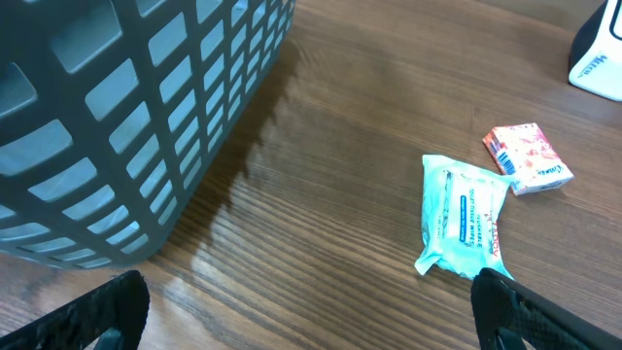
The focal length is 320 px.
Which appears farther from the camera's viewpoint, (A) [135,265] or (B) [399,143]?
(B) [399,143]

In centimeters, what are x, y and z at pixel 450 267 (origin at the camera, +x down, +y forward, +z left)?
(7.2, 24.6, -10.8)

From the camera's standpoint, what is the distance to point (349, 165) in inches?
12.64

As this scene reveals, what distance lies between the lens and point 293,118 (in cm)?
34.7

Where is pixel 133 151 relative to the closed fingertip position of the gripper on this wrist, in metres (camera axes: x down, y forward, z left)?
(-0.045, 0.052, 0.083)

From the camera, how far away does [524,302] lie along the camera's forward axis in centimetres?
7.3

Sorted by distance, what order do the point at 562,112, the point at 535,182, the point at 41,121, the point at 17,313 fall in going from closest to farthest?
the point at 41,121 → the point at 17,313 → the point at 535,182 → the point at 562,112

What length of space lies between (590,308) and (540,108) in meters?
0.254

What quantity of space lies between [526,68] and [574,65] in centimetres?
5.7

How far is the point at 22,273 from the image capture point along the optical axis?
23.2 centimetres

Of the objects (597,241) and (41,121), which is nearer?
(41,121)

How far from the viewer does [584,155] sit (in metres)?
0.371

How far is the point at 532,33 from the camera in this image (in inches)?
20.09

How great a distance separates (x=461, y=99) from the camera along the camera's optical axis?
1.309 feet

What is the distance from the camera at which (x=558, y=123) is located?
1.301ft

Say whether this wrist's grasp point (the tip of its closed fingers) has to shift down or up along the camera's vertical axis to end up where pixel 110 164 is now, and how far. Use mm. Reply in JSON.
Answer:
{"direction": "up", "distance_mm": 38}

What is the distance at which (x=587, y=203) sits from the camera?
0.331 metres

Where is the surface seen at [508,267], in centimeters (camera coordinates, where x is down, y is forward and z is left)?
(8.3, 28.1, -17.7)

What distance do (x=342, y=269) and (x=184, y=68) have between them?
191 millimetres

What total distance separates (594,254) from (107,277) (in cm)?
43.0

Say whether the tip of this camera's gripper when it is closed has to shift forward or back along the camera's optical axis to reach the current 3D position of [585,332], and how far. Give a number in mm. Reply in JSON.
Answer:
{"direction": "back", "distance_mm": 33}

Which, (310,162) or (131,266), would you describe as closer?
(131,266)

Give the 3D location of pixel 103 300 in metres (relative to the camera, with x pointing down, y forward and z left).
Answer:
(0.030, 0.074, 0.049)

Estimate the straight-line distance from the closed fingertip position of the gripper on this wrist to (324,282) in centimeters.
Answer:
16.9

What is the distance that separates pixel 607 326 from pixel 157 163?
0.370 metres

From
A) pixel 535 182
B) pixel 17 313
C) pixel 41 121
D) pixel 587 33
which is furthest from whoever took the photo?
pixel 587 33

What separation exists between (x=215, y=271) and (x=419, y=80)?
1.106 feet
